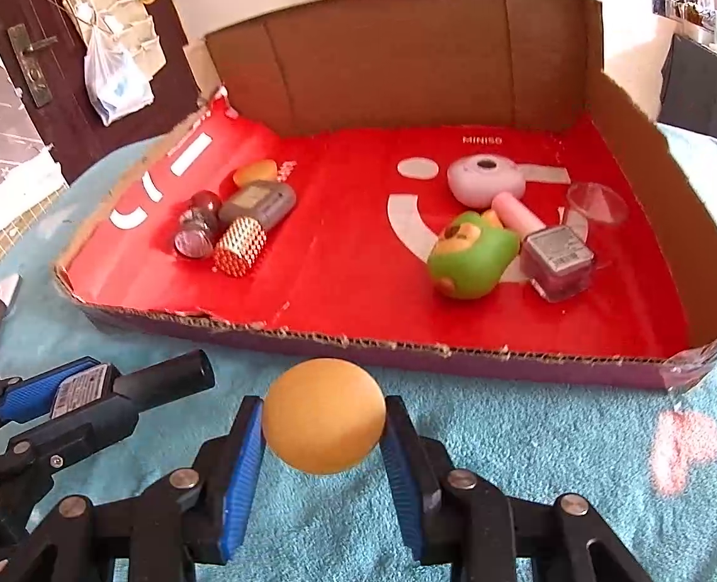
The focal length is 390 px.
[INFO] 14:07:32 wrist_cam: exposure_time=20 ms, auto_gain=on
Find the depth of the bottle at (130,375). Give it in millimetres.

126 mm

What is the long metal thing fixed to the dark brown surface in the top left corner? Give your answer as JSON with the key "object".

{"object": "door handle"}

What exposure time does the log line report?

20 ms

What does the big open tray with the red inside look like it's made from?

It seems to be made of corrugated cardboard.

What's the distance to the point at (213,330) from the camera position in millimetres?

165 mm

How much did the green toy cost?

Can't tell from the photo.

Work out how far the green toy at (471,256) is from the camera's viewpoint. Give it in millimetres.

172 mm

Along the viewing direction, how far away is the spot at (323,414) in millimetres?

101 mm

